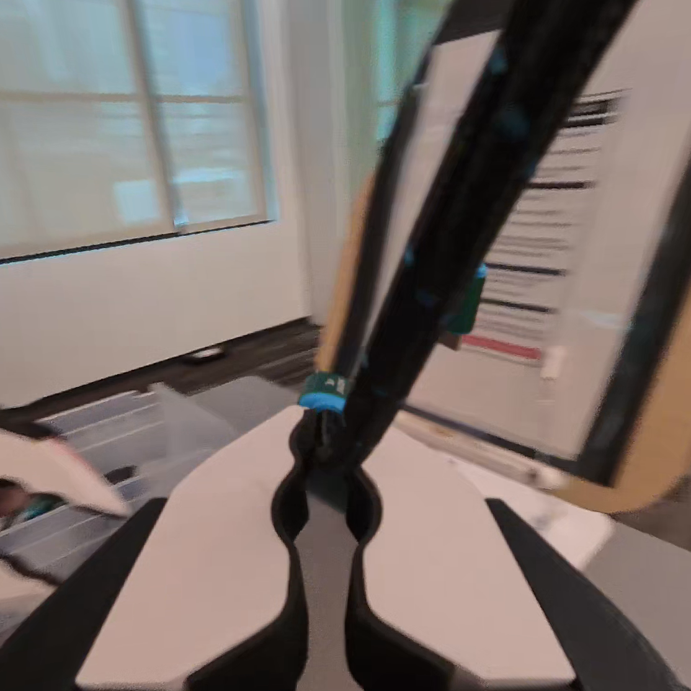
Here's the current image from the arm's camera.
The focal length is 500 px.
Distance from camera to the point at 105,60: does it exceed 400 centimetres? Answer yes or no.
no

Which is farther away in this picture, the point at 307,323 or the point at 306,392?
The point at 307,323 sits farther back.

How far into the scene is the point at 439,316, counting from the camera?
It's 6.5 centimetres away.

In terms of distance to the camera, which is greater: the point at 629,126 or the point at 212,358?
The point at 212,358 is further away.

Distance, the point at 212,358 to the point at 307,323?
Straight line: 95.5 centimetres.

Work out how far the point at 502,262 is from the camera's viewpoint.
Maybe 40.8 centimetres.

